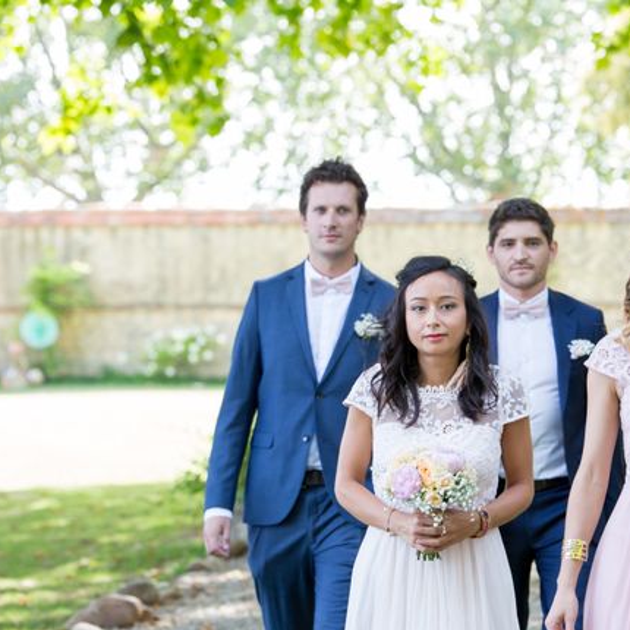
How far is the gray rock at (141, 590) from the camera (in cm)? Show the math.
Endpoints: (122, 586), (159, 603)
True size ≈ 27.5 cm
Apparent size = √((159 − 122)² + (603 − 586)²) = 41 px
Focal length ≈ 1470 px
Distance = focal length × true size / apparent size = 1470 × 27.5 / 41 = 986.0 cm
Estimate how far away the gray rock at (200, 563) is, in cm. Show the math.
Endpoints: (187, 566), (216, 564)
True size ≈ 21.7 cm
Apparent size = √((216 − 187)² + (566 − 564)²) = 29 px
Distance = focal length × true size / apparent size = 1470 × 21.7 / 29 = 1100.0 cm
